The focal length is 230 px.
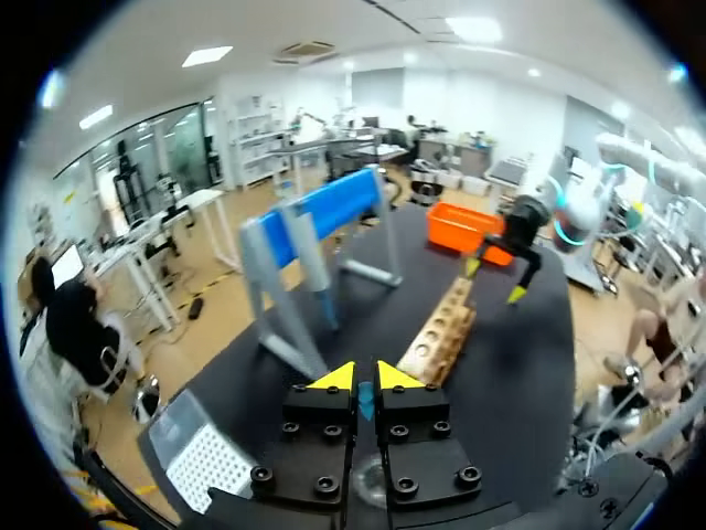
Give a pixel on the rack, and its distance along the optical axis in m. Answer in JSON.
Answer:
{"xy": [441, 330], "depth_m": 0.348}

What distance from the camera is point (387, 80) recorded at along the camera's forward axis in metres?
4.083

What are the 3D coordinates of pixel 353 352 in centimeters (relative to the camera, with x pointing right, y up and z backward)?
(-2.0, -14.0, -41.8)

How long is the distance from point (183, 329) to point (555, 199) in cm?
209.7

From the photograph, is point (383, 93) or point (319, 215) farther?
point (383, 93)

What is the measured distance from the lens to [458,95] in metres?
3.525

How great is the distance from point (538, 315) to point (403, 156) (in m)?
4.625

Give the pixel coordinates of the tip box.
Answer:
(209, 464)

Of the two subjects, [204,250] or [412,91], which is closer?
[204,250]

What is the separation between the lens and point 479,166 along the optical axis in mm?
3241

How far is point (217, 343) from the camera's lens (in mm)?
1285

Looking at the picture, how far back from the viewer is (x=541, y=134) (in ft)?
9.896

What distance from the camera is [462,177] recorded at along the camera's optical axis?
10.992 feet

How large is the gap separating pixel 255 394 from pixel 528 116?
18.050 feet

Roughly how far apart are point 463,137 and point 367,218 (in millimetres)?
3164

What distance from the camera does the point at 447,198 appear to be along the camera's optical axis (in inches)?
121.09

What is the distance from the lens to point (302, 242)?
0.270m

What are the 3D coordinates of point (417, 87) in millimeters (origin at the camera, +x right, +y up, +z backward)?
(1180, 4223, -3879)

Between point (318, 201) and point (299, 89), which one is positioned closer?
point (318, 201)
